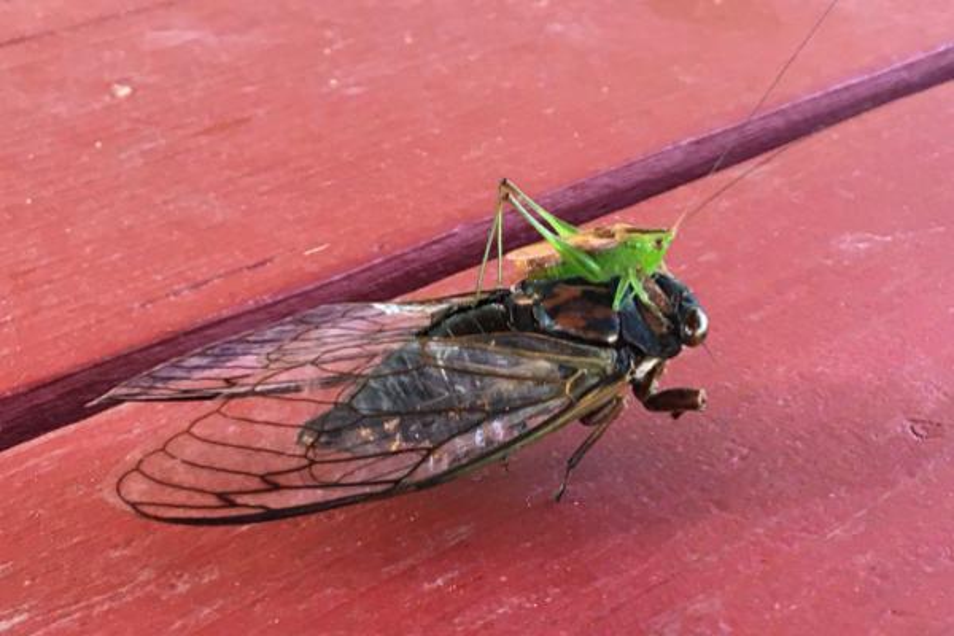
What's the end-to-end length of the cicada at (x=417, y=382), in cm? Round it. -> It measures roughly 5 cm.
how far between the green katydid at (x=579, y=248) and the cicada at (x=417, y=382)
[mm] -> I get 20 mm.
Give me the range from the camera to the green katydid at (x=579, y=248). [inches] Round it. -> 6 in.
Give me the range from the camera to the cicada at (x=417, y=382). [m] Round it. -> Somewhere near 0.13 m.
